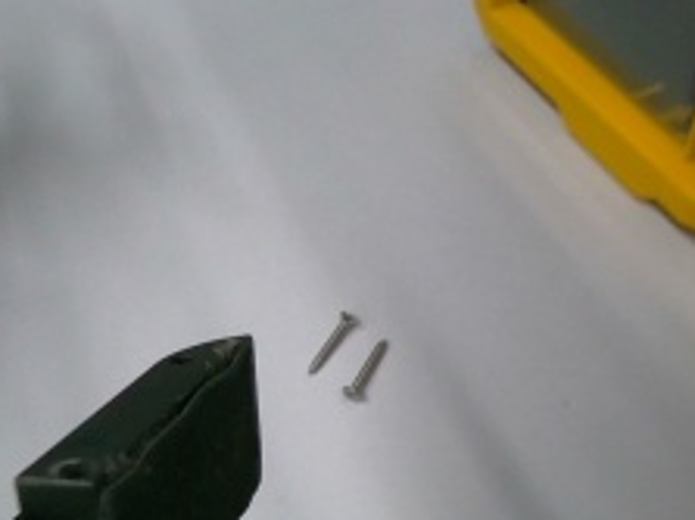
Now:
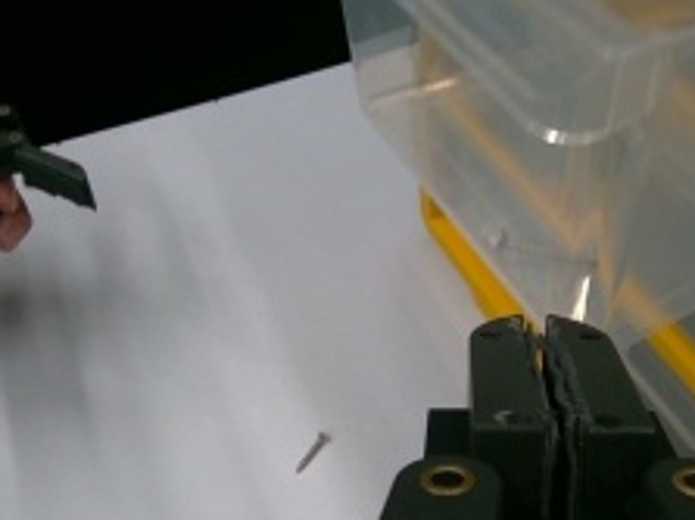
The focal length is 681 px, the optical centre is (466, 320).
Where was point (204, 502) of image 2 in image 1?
hidden
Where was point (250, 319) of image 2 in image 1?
[231, 166]
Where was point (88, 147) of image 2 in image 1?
out of view
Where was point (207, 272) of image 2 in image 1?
[167, 110]
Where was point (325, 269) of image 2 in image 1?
[338, 96]
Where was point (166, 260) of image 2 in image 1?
[110, 97]
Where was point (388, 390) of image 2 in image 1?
[444, 253]
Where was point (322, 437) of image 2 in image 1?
[347, 320]
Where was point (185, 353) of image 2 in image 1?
[135, 217]
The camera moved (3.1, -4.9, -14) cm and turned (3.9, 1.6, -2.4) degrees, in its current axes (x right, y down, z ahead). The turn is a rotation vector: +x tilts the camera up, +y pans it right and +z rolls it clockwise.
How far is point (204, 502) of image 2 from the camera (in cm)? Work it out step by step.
Same point in image 1: hidden, so can't triangulate
Depth by eye ~ 35.5 cm
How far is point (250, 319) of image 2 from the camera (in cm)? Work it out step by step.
Same point in image 1: (231, 166)
Lens distortion: small
With the camera's turn undone = (231, 166) rotated by (-3.9, -1.6, 2.4) degrees = (219, 203)
Disparity in y = 203 - 319 = -116 px
Pixels from centre = 203 - 320 = -117 px
Depth = (focal length * move down - pixels from centre * move ahead) / disparity = (681 * (-4.9) - (-117) * (-14)) / (-116) = (-3336.9 - 1638) / (-116) = -4974.9 / (-116) = 42.9 cm
